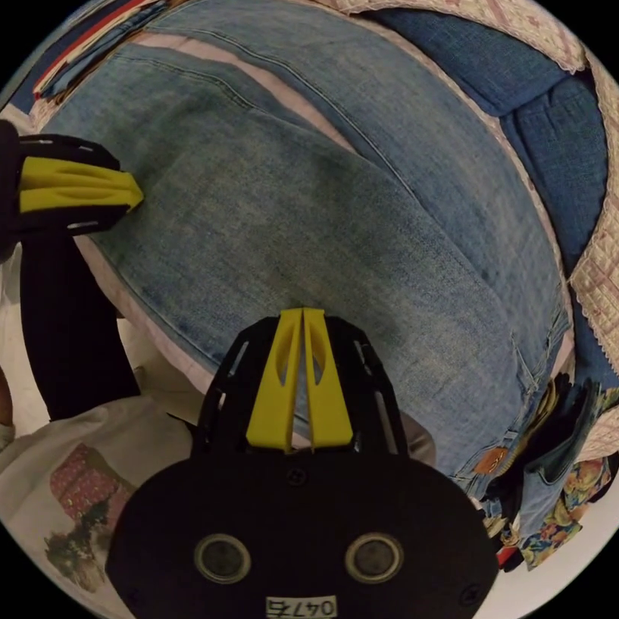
does point x=238, y=409 sit closer to the lens than point x=242, y=494 does
Format: JSON
=> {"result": false}
camera-to-point x=422, y=423 minus camera-to-point x=276, y=471 in inches? Format: JSON
=> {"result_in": 4.9}
Along the viewing direction, how far away is point x=248, y=426 in inches? Format: JSON
=> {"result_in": 2.4}
Guess how far point x=359, y=467 is from the lens. Answer in inches. Format: JSON
=> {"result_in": 1.8}
What is the direct line distance between point x=359, y=467 and point x=276, y=471 in inches? Format: JSON
=> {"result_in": 0.9}
